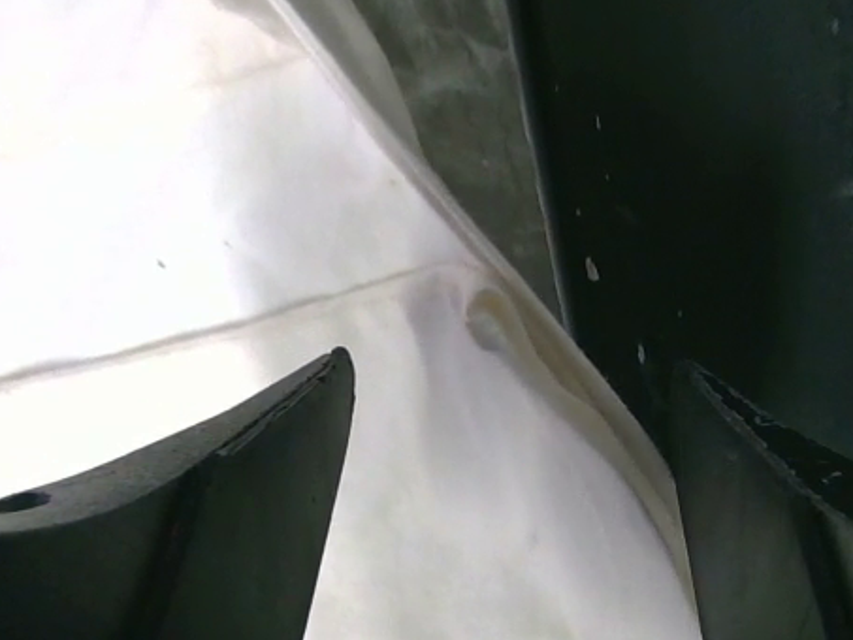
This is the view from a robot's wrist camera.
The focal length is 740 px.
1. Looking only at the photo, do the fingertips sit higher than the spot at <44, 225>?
No.
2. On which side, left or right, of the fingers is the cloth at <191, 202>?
Confirmed: left.
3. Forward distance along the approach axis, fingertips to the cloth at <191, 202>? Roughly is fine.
The cloth at <191, 202>: 6 cm.
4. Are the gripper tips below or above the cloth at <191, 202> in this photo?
The gripper tips appear below the cloth at <191, 202> in the photo.
